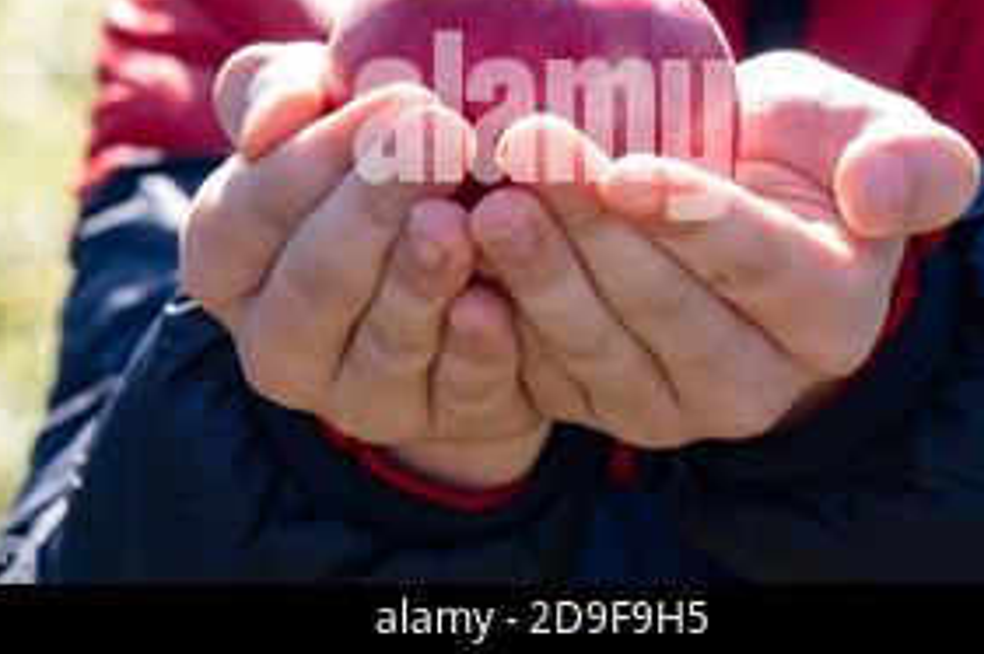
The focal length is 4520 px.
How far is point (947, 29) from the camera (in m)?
1.055
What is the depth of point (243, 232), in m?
0.811
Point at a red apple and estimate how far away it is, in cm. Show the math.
Pixel: (548, 54)
Edge pixels: (341, 19), (733, 85)
Apparent span = sqrt((733 - 341)^2 + (85 - 19)^2) = 398 px
True span: about 7.2 cm
Distance from the camera = focal length * true span / apparent span = 4520 * 7.2 / 398 = 81.8 cm
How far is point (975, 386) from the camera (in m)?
0.884
